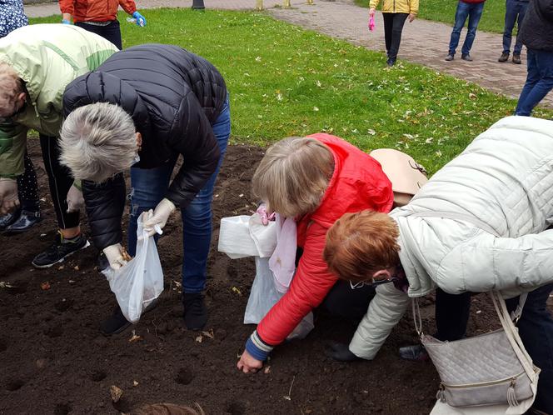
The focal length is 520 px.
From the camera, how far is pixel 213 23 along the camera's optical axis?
1141cm

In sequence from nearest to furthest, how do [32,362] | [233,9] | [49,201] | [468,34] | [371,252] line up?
[371,252] → [32,362] → [49,201] → [468,34] → [233,9]

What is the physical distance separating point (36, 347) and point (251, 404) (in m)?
1.15

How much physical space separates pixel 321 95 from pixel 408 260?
14.6 ft

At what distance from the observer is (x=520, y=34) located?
4.82 m

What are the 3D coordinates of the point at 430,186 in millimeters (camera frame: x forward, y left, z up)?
(1983, -590, 82)

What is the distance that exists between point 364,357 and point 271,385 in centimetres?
45

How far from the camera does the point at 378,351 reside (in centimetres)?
246

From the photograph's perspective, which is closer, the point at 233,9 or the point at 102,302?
the point at 102,302

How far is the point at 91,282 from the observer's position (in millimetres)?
3080

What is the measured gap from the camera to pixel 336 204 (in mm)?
2045

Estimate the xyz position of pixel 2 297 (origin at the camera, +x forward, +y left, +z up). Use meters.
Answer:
(2.97, 1.58, -0.51)

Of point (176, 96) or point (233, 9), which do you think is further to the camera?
point (233, 9)

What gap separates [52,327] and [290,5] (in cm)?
1444

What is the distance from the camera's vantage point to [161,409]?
1.17 metres

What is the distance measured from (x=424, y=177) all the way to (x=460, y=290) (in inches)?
42.3

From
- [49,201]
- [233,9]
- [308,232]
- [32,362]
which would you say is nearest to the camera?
[308,232]

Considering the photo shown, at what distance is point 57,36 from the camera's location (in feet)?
7.88

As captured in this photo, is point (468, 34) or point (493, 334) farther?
point (468, 34)

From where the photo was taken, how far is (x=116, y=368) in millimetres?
2490

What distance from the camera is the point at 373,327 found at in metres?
2.25

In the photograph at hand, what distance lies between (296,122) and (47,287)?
2.97 m

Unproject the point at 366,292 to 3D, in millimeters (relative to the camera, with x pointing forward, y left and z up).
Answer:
(2363, -413, -387)
